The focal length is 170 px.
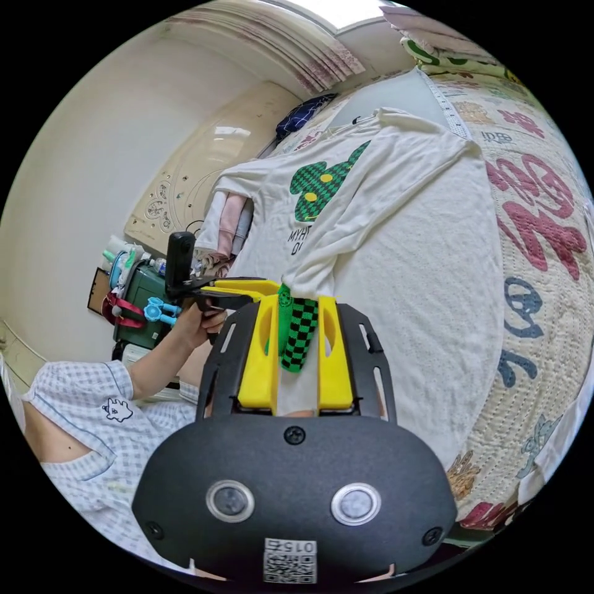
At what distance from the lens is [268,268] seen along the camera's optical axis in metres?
0.491

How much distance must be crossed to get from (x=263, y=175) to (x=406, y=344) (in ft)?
2.861

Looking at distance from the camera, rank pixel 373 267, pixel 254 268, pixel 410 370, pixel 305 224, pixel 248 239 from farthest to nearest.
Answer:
pixel 248 239 → pixel 254 268 → pixel 305 224 → pixel 373 267 → pixel 410 370

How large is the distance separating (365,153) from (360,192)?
0.143 m

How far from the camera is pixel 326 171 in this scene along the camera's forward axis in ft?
1.570

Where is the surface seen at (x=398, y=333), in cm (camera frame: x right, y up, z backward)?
(13.6, -4.2, -20.3)

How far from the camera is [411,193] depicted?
0.241 meters

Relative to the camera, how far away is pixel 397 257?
0.235m

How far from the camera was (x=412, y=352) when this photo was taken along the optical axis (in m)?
0.182

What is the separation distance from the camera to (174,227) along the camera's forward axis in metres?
1.363

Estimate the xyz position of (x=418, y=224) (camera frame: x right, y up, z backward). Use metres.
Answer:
(0.198, 0.122, -0.221)

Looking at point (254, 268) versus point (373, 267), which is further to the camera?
point (254, 268)

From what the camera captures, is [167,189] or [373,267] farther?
[167,189]

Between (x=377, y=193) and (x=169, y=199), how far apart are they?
188.0 centimetres

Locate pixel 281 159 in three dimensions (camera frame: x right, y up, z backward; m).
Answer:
(-0.065, 0.715, -0.703)

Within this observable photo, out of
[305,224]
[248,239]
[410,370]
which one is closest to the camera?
[410,370]

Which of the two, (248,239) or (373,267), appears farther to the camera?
(248,239)

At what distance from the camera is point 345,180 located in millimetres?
351

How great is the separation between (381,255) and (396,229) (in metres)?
0.054

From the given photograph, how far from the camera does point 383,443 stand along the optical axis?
0.040 meters

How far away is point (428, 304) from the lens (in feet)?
0.609

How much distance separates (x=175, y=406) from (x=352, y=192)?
0.853 meters

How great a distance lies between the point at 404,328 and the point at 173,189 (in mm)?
2064
